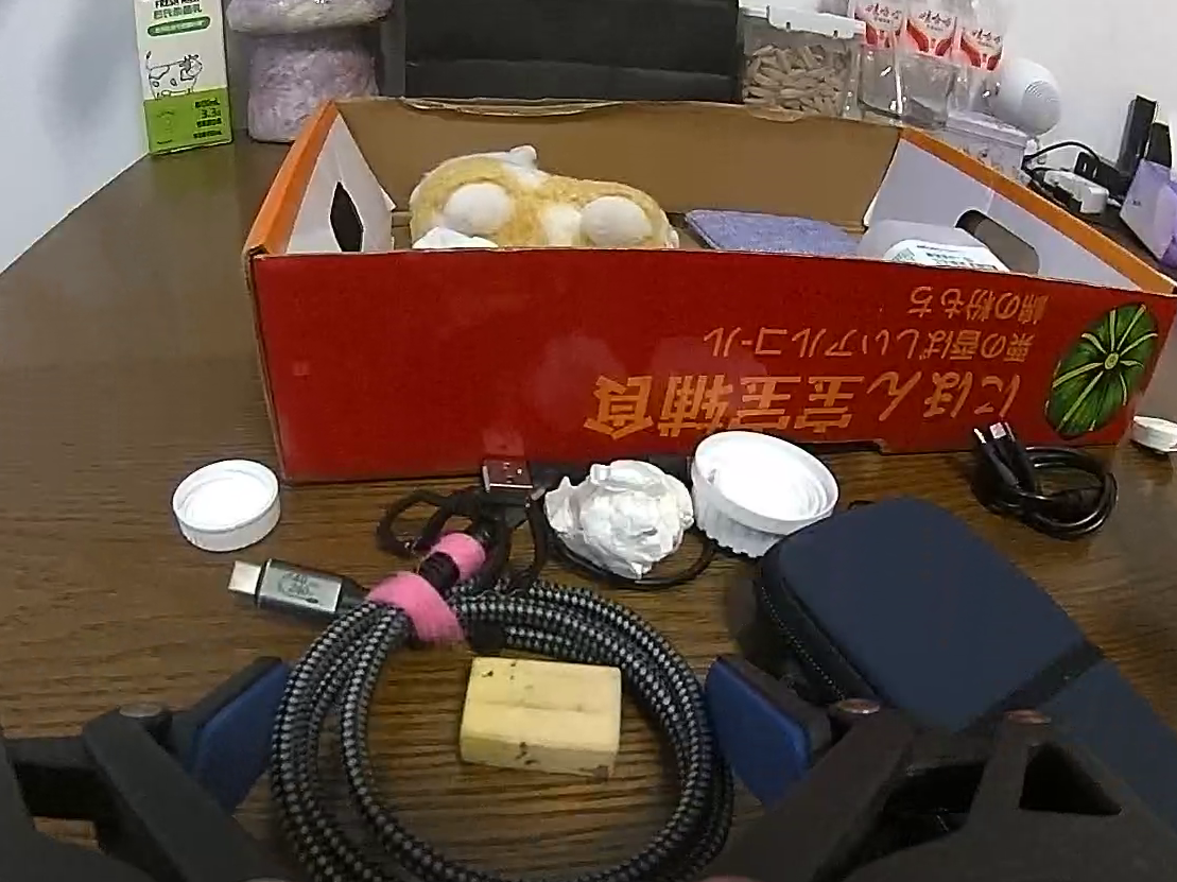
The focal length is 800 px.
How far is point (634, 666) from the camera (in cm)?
15.9
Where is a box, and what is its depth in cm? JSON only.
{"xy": [721, 379], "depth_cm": 21.6}
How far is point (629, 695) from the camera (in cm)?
16.6
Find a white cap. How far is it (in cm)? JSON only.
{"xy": [227, 501], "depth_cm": 20.8}
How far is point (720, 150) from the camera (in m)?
0.39
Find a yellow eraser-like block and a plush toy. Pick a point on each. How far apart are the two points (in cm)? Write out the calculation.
Yellow eraser-like block: pixel (542, 713), depth ~ 15.3 cm
Plush toy: pixel (540, 204), depth ~ 28.8 cm
Difference across the image ~ 14.9 cm
Depth difference = 28.8 - 15.3 = 13.5 cm
Distance = sqrt(difference across the image**2 + depth difference**2) = sqrt(14.9**2 + 13.5**2) = 20.1 cm
